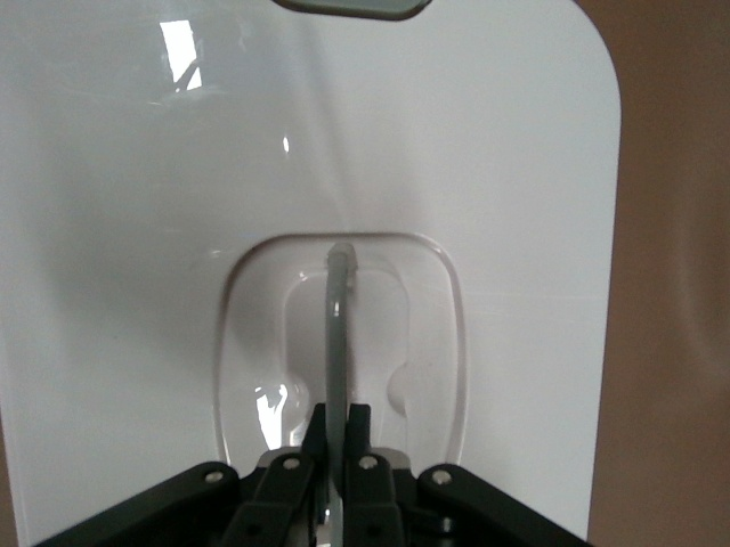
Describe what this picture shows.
A black gripper is closed around a thin grey bar that stands over a recess in a shiny white panel, with a brown surface to the side.
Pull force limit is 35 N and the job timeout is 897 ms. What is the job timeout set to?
The job timeout is set to 897 ms.
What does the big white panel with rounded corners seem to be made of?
Glossy white plastic
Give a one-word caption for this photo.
Gripping
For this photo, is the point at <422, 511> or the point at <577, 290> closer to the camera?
point at <422, 511>
